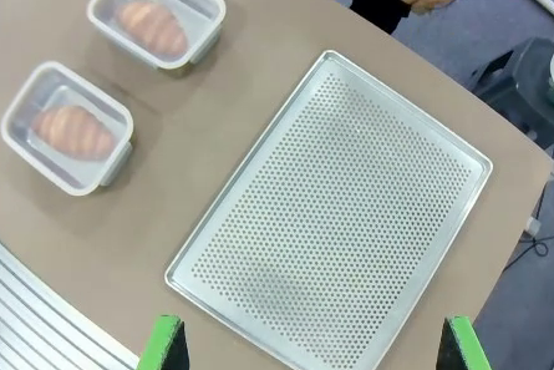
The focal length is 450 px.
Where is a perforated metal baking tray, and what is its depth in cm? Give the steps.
Pixel: (314, 254)
Opposite edges: (255, 342), (413, 105)
Span in pixels = √((413 − 255)² + (342 − 105)²) = 285 px
Actual span ≈ 40.6 cm
Depth = focal length × actual span ÷ span in pixels = 450 × 40.6 ÷ 285 = 64.1 cm
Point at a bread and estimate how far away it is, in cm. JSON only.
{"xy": [67, 128], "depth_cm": 54.7}
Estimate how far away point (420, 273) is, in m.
0.614
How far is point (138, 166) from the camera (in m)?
0.597
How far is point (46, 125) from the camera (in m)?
0.548
